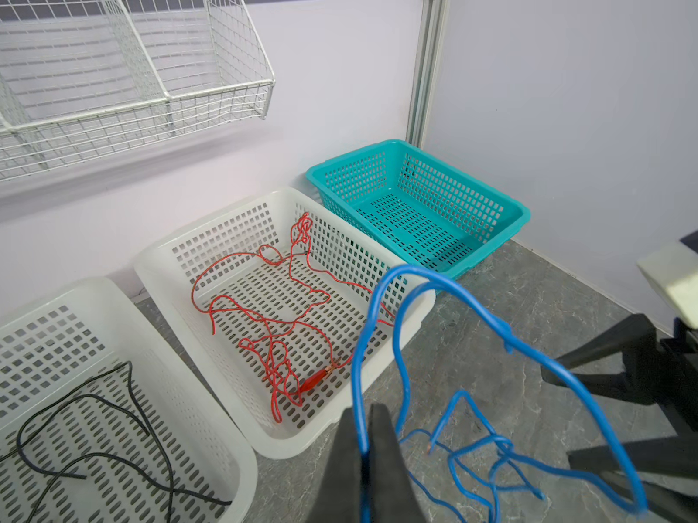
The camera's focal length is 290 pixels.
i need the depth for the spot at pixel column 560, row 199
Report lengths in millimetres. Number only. 560
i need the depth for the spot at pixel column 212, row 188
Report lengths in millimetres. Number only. 520
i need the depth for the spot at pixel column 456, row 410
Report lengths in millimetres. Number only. 379
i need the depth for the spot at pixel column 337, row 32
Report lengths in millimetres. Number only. 508
